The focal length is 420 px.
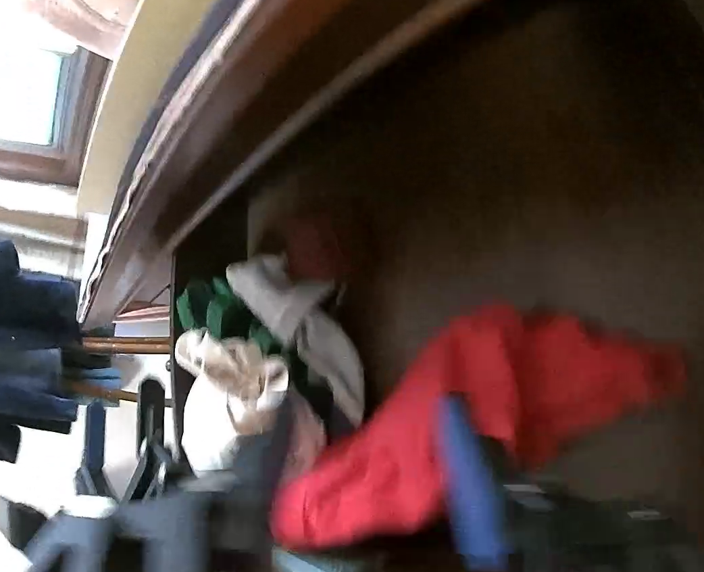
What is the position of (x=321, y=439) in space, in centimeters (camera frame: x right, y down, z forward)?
(-2.0, 9.7, 25.0)

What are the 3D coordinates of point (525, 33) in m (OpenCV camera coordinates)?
(0.097, -0.144, 0.189)

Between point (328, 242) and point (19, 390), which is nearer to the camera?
point (328, 242)

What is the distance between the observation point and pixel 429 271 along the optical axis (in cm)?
23.4

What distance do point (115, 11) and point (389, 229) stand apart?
0.774 m

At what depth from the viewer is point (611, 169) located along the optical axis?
155mm

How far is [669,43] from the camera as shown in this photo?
126mm

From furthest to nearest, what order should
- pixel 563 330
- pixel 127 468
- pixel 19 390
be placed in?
pixel 127 468
pixel 19 390
pixel 563 330

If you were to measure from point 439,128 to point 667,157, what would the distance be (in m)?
0.138

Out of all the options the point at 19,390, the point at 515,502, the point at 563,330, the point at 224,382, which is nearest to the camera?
the point at 515,502

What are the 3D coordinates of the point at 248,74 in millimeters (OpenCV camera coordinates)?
(-36, -73, 127)

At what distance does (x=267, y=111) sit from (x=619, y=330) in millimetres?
173

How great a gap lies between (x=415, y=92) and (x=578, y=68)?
11.5 cm

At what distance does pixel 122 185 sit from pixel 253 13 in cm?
15.0

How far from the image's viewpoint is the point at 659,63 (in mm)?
132

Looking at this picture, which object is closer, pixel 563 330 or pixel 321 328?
pixel 563 330

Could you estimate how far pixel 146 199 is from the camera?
0.667 ft

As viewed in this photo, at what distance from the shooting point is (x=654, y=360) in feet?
0.433

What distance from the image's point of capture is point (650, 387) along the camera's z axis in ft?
0.425

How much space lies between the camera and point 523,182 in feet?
0.628

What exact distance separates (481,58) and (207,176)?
171 mm

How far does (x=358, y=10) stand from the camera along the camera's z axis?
0.349 feet
